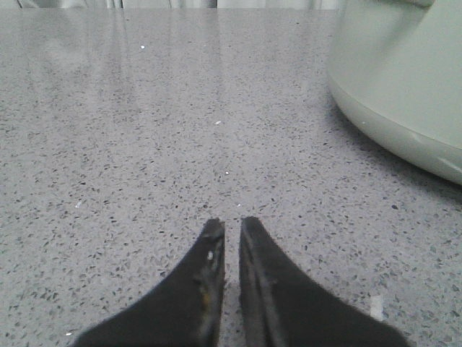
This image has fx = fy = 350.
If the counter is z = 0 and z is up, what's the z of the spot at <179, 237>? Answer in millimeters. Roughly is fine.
0 mm
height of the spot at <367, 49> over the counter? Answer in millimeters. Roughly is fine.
70 mm
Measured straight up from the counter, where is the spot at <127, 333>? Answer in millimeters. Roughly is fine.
79 mm
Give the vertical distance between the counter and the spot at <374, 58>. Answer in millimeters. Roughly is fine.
67 mm
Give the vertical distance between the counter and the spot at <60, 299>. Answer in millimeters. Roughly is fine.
0 mm
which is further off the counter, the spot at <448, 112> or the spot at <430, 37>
the spot at <430, 37>
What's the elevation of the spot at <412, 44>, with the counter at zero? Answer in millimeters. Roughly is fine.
80 mm
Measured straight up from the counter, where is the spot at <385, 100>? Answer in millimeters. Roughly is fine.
48 mm
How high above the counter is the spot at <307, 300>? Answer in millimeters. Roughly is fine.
74 mm
